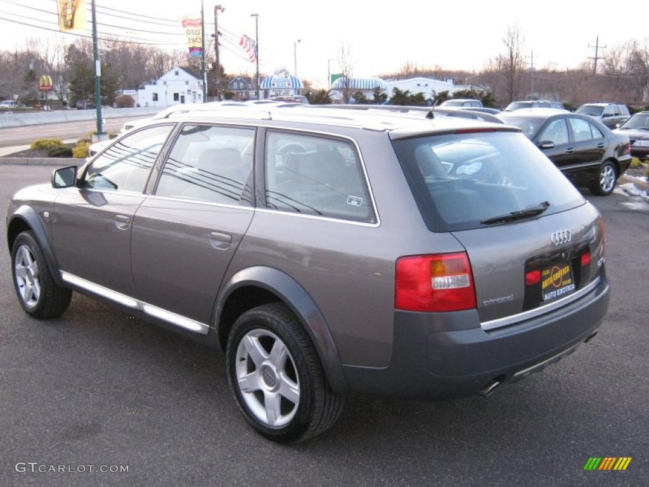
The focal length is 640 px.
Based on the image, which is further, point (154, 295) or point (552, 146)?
point (552, 146)

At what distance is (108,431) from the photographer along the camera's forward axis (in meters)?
3.52

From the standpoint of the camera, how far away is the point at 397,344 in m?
2.87

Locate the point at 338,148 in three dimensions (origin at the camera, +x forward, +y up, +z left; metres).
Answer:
(3.31, 0.49, -0.07)

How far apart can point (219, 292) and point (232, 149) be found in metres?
0.87

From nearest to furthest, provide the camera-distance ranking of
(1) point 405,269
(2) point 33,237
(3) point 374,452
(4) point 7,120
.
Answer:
1. (1) point 405,269
2. (3) point 374,452
3. (2) point 33,237
4. (4) point 7,120

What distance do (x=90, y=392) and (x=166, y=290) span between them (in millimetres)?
798

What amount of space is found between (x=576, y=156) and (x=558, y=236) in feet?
30.8

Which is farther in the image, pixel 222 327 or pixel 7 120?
pixel 7 120

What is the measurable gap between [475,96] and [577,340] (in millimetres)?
39663

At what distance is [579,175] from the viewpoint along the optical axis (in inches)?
475

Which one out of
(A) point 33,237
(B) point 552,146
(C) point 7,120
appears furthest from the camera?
(C) point 7,120

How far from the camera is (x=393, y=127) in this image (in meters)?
3.25

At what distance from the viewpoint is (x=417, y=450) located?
3365 mm

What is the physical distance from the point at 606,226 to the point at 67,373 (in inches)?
320

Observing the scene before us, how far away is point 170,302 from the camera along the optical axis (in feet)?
13.1

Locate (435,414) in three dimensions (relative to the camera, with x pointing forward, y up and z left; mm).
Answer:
(3779, -1012, -659)

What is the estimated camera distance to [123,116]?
5591 cm

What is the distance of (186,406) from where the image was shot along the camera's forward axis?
151 inches

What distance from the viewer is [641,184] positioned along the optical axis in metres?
13.7

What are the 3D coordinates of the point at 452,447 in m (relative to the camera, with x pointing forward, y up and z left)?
(3.39, -1.08, -0.68)

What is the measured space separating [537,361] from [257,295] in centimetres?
151

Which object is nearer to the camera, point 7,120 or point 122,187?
point 122,187
